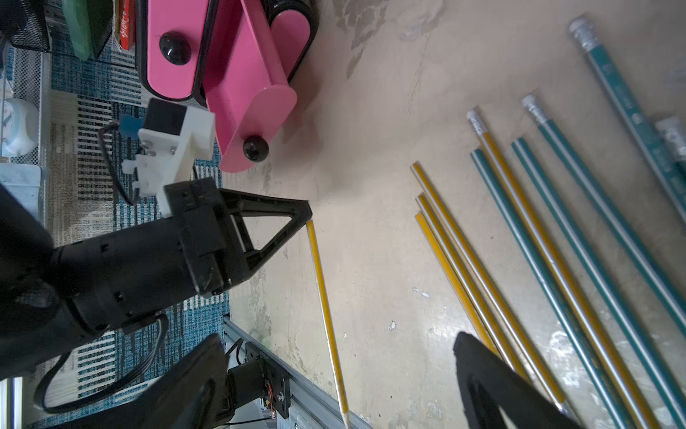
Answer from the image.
### How far should you strafe to line up with the round black knob at (255, 148)?
Left by 4.0 inches

### What vertical jog, in the gripper's own frame, puts the fingertips in line with the round black knob at (255, 148)?
Up by 0.9 inches

### How much does the wrist need to advance for the fingertips to be even with the round black knob at (255, 148)?
9.0 inches

